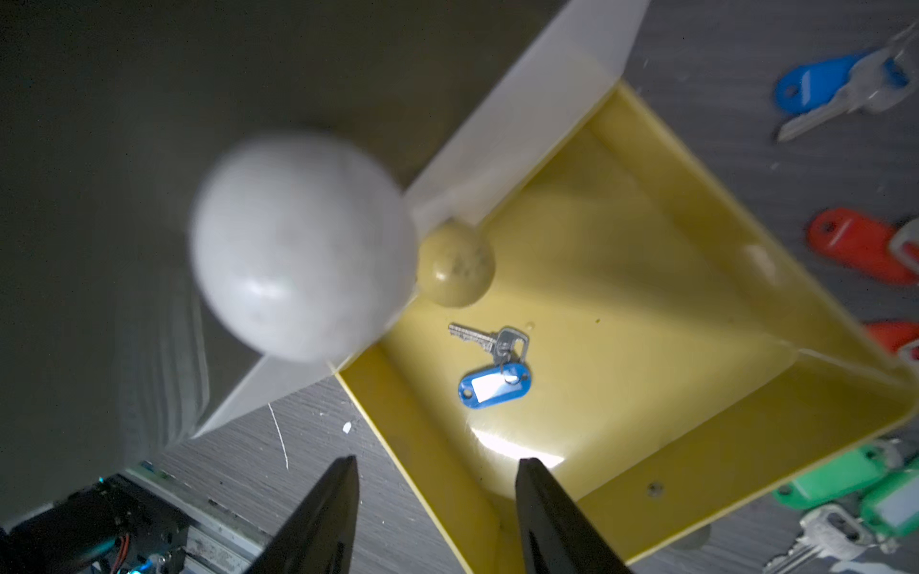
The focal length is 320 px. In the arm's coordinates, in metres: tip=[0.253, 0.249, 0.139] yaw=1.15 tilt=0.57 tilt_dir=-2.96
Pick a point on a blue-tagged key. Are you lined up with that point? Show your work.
Blue-tagged key: at (496, 385)
Going straight down, the gripper lands at: (510, 371)
Offset right in the image: about -0.010 m
Offset up in the image: about -0.010 m
Image right, in the arm's axes = (cos(yaw), sin(yaw)) = (cos(1.15), sin(1.15)) = (0.408, 0.913)
Image up, in the arm's axes = (-sin(yaw), cos(yaw)) = (-0.913, 0.408)
Move = offset right * image right + offset up * image up = -0.010 * (0.408, 0.913) + (-0.010) * (-0.913, 0.408) = (0.005, -0.013) m
Goal = tip + move = (0.253, 0.249) + (0.005, -0.013) = (0.258, 0.236) m
Length of the move = sqrt(0.005^2 + (-0.013)^2) = 0.014 m
Lined up (within 0.02 m)? 0.014 < 0.02, so yes
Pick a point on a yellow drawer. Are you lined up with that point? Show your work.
Yellow drawer: at (710, 377)
Going straight down, the gripper lands at: (510, 371)
Offset right in the image: about 0.109 m
Offset up in the image: about 0.005 m
Image right, in the arm's axes = (cos(yaw), sin(yaw)) = (cos(1.15), sin(1.15)) = (0.408, 0.913)
Image up, in the arm's axes = (-sin(yaw), cos(yaw)) = (-0.913, 0.408)
Move = offset right * image right + offset up * image up = 0.109 * (0.408, 0.913) + 0.005 * (-0.913, 0.408) = (0.040, 0.102) m
Goal = tip + move = (0.253, 0.249) + (0.040, 0.102) = (0.293, 0.351) m
Length of the move = sqrt(0.040^2 + 0.102^2) = 0.110 m
Lined up (within 0.02 m)? 0.110 >= 0.02, so no
